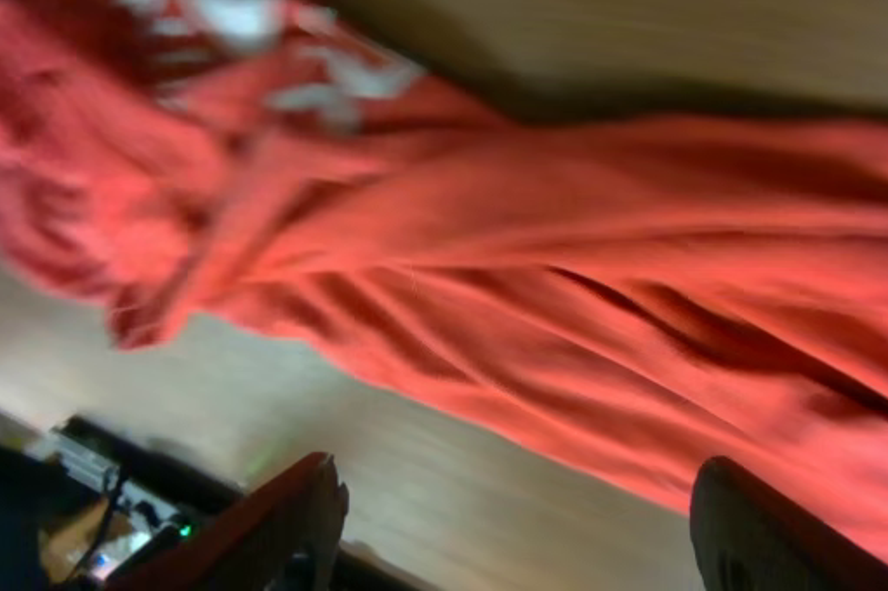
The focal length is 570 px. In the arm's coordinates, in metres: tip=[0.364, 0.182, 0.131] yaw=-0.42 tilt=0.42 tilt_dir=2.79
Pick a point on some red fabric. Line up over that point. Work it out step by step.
Red fabric: pixel (666, 289)
Going straight down, the gripper lands at: (661, 237)
Offset right in the image: about 0.002 m
Offset up in the image: about -0.025 m
Image right, in the arm's axes = (cos(yaw), sin(yaw)) = (cos(-0.42), sin(-0.42)) = (0.913, -0.408)
Image up, in the arm's axes = (-sin(yaw), cos(yaw)) = (0.408, 0.913)
Move = offset right * image right + offset up * image up = 0.002 * (0.913, -0.408) + (-0.025) * (0.408, 0.913) = (-0.008, -0.024) m
New position = tip + move = (0.364, 0.182) + (-0.008, -0.024) = (0.356, 0.158) m
Length of the move = sqrt((-0.008)^2 + (-0.024)^2) = 0.025 m
Lined up to begin with (within 0.02 m)? 0.025 >= 0.02, so no
